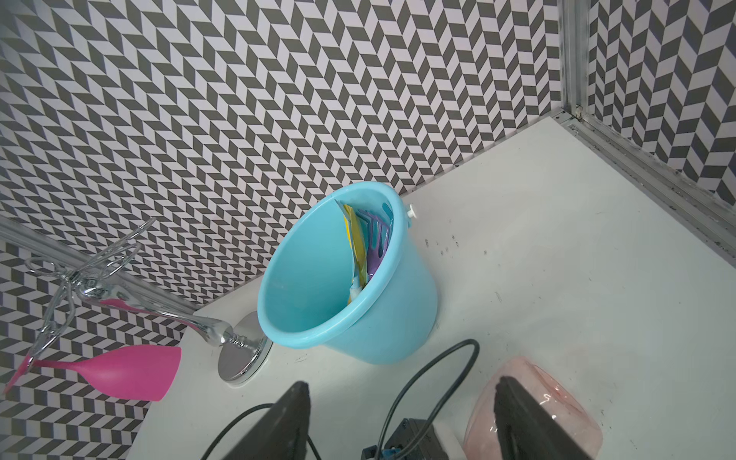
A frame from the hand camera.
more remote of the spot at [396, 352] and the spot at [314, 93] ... The spot at [314, 93]
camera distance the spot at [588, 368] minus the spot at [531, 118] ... -27.4 centimetres
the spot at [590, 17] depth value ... 41.0 centimetres
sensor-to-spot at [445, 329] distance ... 37.3 centimetres
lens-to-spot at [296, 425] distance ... 7.9 centimetres
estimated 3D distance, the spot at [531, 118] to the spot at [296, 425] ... 65.2 centimetres
